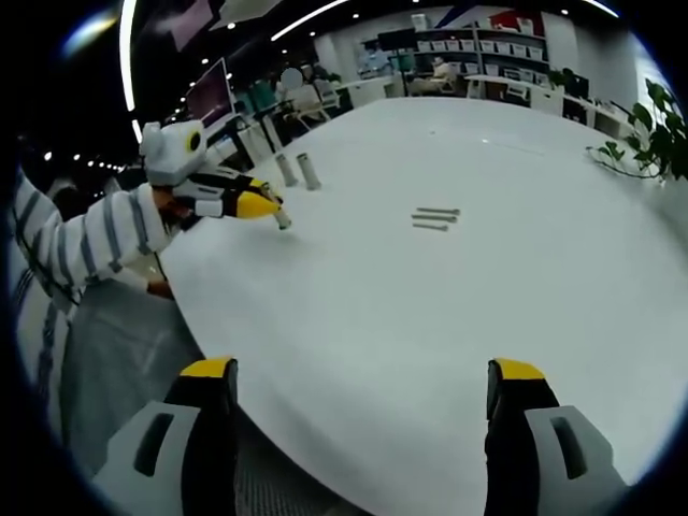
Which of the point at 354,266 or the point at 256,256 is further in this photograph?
the point at 256,256

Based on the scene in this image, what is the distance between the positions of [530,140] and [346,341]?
56.3 centimetres

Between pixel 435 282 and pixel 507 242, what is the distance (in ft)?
0.313

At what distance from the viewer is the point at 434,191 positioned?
0.934 ft

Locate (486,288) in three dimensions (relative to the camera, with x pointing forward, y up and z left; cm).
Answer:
(17.5, -2.3, -11.5)

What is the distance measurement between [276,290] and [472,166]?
34.1 cm

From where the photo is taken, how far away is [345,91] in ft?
9.457

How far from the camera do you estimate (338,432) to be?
0.424 ft

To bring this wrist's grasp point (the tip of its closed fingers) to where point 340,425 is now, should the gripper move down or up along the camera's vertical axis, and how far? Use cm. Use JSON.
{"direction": "down", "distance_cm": 5.5}

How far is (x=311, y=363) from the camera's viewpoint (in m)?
0.172

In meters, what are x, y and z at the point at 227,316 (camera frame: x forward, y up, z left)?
(0.231, -0.063, 0.149)

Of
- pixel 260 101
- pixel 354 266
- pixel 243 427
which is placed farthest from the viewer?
pixel 260 101

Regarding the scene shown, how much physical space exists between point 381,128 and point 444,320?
0.555 m

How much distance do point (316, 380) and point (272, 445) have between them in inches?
2.79

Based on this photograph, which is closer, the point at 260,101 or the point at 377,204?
the point at 377,204

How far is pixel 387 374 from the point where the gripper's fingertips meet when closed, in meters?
0.039

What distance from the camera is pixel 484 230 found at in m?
0.218

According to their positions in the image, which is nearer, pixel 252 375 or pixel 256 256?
pixel 252 375

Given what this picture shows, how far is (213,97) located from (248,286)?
77.4 cm

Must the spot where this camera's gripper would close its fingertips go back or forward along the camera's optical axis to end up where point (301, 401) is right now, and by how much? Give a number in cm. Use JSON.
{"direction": "forward", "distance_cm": 2.6}

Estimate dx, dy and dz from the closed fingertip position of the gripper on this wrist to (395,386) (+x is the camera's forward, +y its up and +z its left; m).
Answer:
(0.019, -0.027, -0.025)

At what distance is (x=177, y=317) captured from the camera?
0.266m

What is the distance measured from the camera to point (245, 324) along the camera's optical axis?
21.7cm

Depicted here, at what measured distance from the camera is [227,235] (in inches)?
14.08

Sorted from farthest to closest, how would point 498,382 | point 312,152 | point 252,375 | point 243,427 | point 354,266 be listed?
1. point 312,152
2. point 354,266
3. point 252,375
4. point 243,427
5. point 498,382

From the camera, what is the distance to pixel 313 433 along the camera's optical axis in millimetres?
132

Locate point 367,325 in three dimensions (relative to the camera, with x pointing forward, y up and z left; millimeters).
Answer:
(185, -52, -10)
